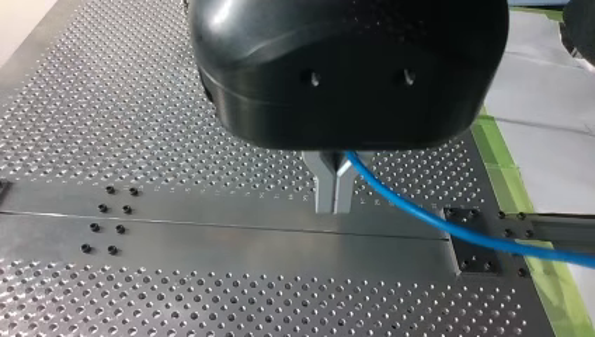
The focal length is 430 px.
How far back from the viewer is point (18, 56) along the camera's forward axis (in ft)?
2.421

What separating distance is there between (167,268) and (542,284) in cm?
44.9

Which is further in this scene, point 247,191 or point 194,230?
point 247,191

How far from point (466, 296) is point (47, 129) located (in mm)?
618

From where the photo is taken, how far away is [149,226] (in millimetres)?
530

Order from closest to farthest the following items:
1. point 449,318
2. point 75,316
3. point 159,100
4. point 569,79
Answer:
point 75,316 → point 449,318 → point 159,100 → point 569,79

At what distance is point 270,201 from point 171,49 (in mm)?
400

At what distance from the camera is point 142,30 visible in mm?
827

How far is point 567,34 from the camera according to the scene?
100.5 cm

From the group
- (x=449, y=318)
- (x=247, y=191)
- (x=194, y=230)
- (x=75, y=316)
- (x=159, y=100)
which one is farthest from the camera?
(x=159, y=100)

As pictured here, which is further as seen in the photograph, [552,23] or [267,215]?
[552,23]

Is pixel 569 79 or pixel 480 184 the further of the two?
pixel 569 79

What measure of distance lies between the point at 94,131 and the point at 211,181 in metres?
0.201

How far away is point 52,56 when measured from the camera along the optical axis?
74.4 cm

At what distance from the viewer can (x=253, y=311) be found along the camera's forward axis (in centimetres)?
47.0

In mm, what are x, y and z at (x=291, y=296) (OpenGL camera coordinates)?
(-13, -131, -484)

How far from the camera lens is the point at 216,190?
1.899 ft

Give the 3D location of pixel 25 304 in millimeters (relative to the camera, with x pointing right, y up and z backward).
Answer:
(-293, -129, -453)

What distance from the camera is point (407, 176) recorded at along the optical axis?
0.628 metres

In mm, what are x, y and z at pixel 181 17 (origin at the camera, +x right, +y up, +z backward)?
(-246, 335, -872)

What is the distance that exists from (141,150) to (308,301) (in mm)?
326

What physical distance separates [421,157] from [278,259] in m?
0.286

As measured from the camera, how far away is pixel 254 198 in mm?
575
